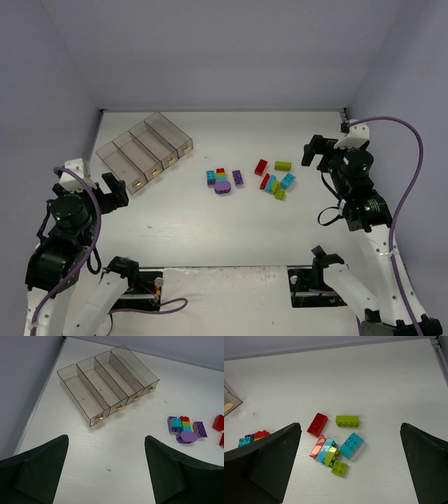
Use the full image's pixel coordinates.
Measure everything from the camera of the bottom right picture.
**What is the distance that the fingertips are from the cyan brick at <351, 445>? Use centimeters. Round it.**
28

**How far is the lime brick at <347, 421> beyond where the jaws currently end, along the gripper axis? Use centimeters. Round it.**
18

**Please tell me the depth of the red brick at <317, 425> as seen from the camera. Use centimeters. Round it.**
48

**What lateral offset do the fingertips have to make up to be aligned with the red brick at <317, 425>? Use centimeters. Round it.**
9 to the left

